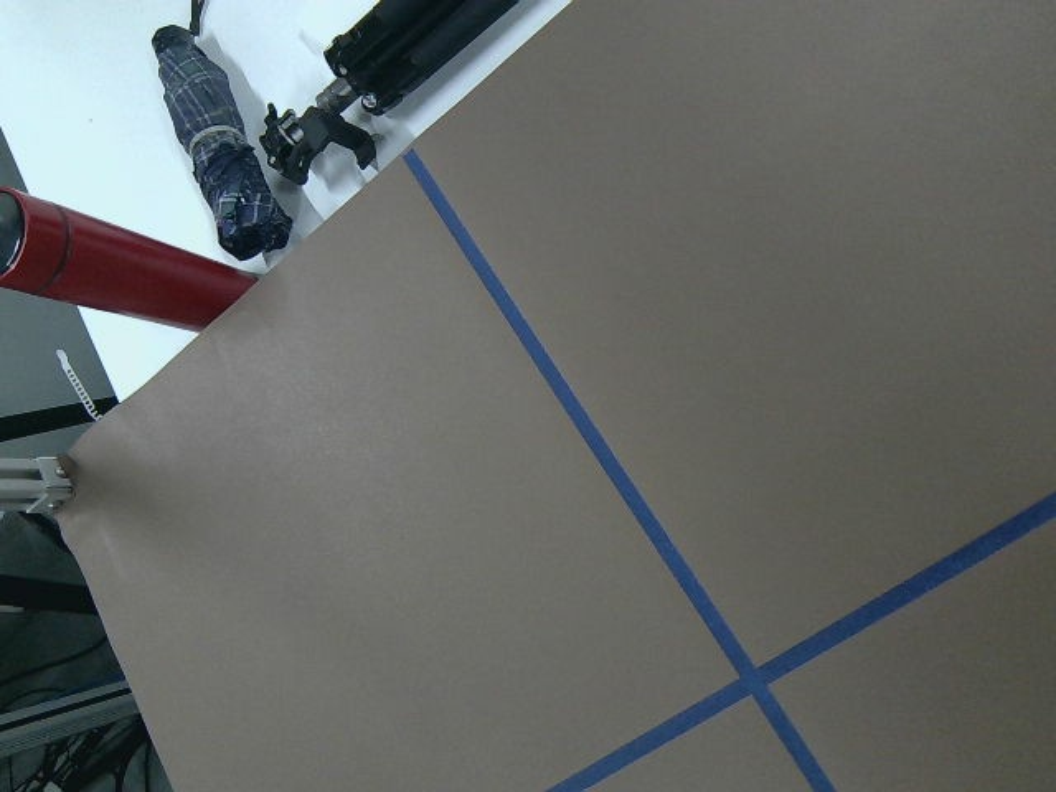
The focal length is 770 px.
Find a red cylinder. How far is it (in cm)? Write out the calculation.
Pixel: (114, 273)
Opposite edges: (100, 311), (129, 232)
Size in pixels = √((129 - 100)² + (311 - 232)²) = 84 px
True size ≈ 6.2 cm
Depth = focal length × true size / size in pixels = 770 × 6.2 / 84 = 56.8 cm
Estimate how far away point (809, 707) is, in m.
0.409
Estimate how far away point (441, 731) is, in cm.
48.6
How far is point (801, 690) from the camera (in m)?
0.411
